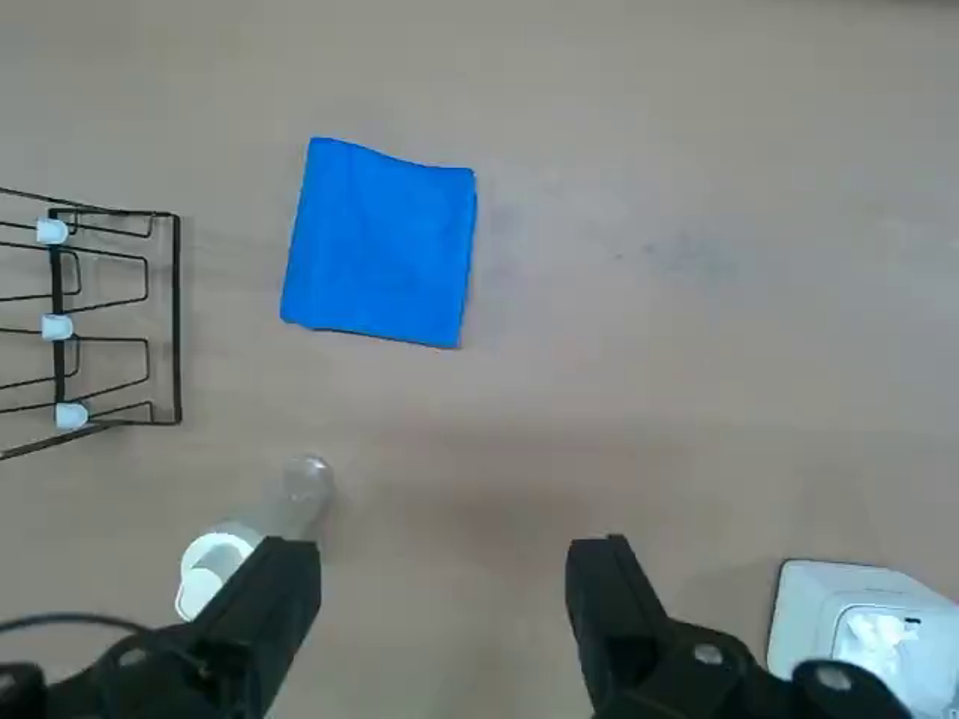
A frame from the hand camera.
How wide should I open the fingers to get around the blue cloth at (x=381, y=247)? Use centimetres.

around 18.2 cm

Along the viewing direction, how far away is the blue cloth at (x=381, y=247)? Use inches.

around 23.2 in

